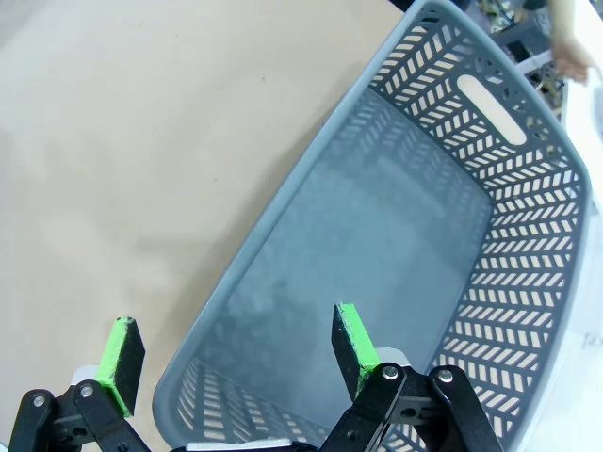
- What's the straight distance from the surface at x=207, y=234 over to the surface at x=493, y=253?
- 26.7 centimetres
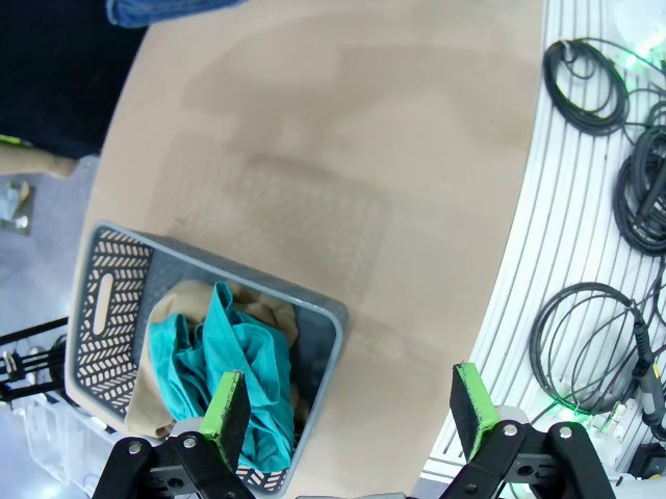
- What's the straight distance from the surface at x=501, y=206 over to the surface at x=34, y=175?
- 217.6 centimetres
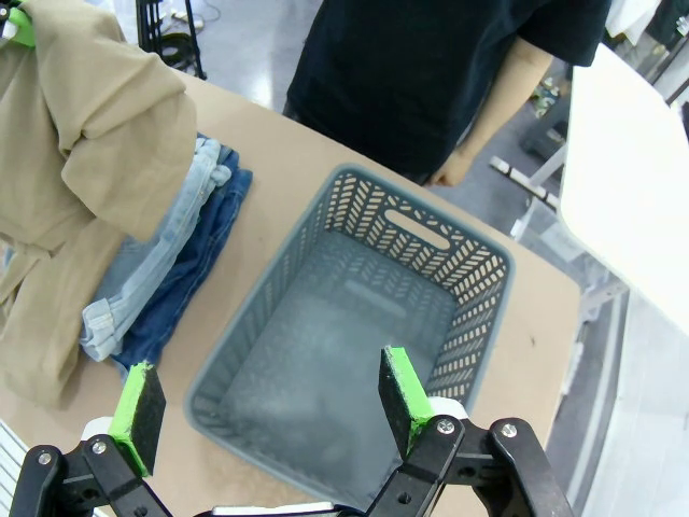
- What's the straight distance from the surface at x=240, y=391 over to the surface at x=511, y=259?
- 33.6 centimetres
